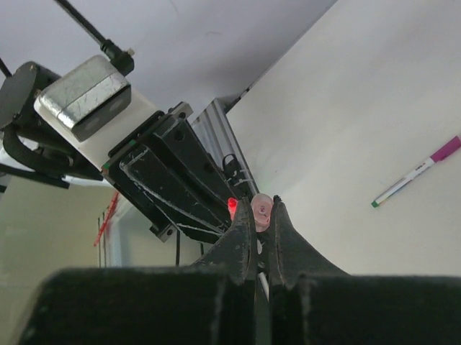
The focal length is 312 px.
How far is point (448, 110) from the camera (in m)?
0.421
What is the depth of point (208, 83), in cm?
74.1
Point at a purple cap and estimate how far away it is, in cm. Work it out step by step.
Location: (447, 148)
Edge pixels: (434, 160), (459, 140)
Size in the image = √((459 − 434)² + (160 − 140)²) = 32 px
Real size ≈ 4.0 cm
Depth = focal length × real size / size in the image = 312 × 4.0 / 32 = 39.0 cm
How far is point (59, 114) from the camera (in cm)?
16.2
